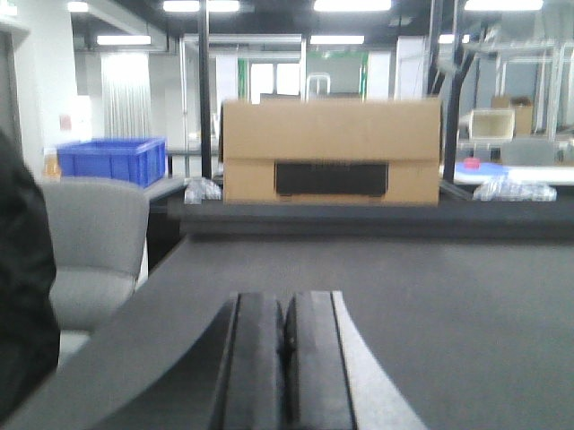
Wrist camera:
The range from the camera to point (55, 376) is 45.6 centimetres.
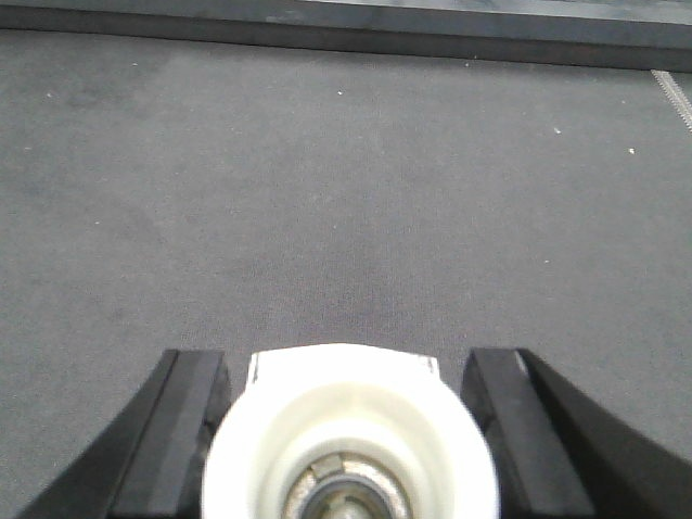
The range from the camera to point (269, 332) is 52.0 centimetres.
